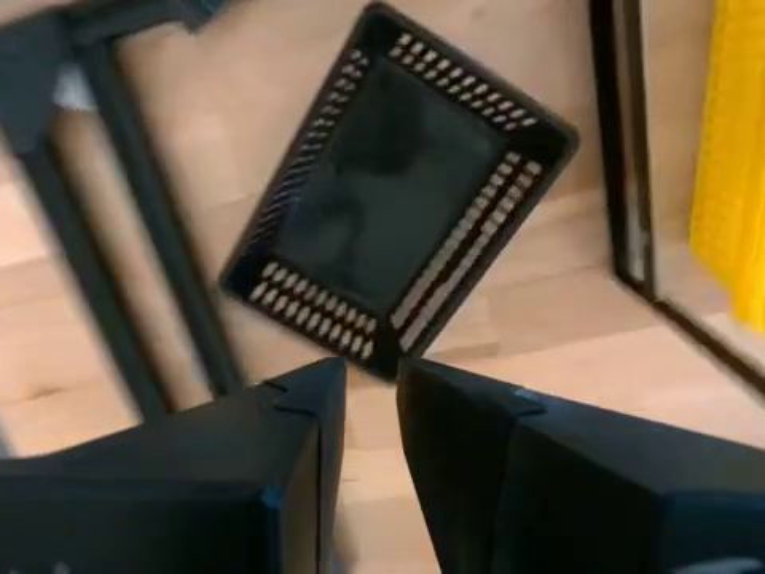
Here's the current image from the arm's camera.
[INFO] hand-frame displacement to the yellow basket near <759, 216> (centimetres; count right and up and forward as positive): 15, 2, 10
[INFO] the black basket near <431, 153> forward distance from tips along the gripper's axis (centimetres): 20
[INFO] left/right shift for the black basket near <431, 153> (centimetres; use signs: + is right): 5
